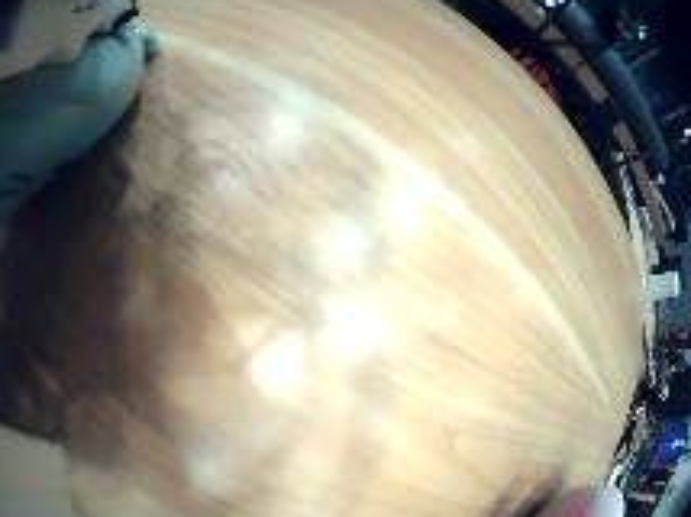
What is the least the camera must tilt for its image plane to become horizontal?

21°

